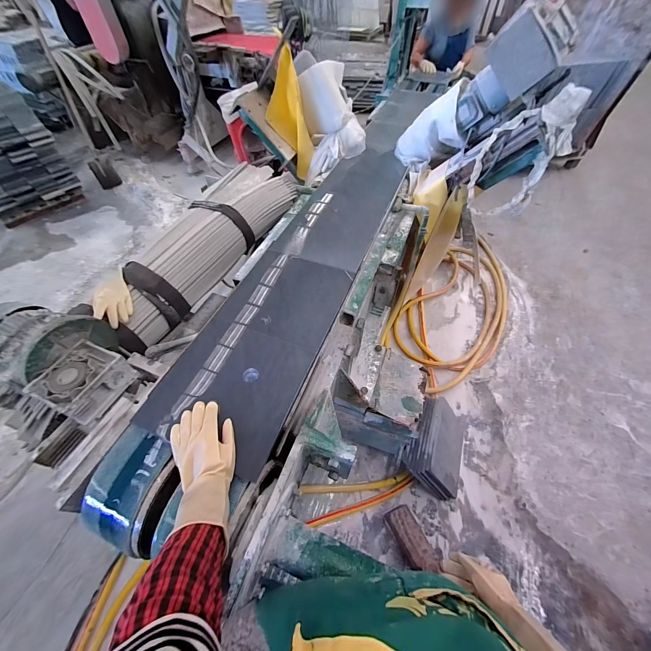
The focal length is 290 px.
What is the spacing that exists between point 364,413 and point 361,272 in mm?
505

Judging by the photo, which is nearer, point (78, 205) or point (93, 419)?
point (93, 419)

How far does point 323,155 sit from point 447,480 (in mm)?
1489

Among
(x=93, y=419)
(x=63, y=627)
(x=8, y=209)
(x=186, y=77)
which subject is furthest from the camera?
(x=186, y=77)

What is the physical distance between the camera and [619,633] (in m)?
0.966

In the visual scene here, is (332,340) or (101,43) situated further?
(101,43)

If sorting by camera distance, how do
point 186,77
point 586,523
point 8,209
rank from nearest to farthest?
point 586,523
point 8,209
point 186,77

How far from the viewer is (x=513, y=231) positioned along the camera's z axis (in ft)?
7.462

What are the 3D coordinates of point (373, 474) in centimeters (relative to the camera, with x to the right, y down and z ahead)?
(20.8, 64.1, 123.9)

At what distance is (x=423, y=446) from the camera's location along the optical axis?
107.7 cm

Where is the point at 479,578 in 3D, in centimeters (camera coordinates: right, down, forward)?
(26.3, 43.2, 49.0)

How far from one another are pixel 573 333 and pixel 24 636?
2743 mm

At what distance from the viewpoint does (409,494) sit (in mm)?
1194

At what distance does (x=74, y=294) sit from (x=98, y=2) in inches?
67.37

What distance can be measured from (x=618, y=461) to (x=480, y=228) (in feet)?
5.638

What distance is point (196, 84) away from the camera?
2167mm

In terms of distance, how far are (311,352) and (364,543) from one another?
0.856 meters

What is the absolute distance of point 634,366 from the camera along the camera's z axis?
165.9 cm

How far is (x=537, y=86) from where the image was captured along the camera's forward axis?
93.4 centimetres

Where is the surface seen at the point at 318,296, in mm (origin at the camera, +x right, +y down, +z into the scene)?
(-19, -83, 821)

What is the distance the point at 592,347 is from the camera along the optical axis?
173.7 cm

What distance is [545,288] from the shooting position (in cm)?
195.4

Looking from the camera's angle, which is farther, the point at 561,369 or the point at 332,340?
the point at 561,369
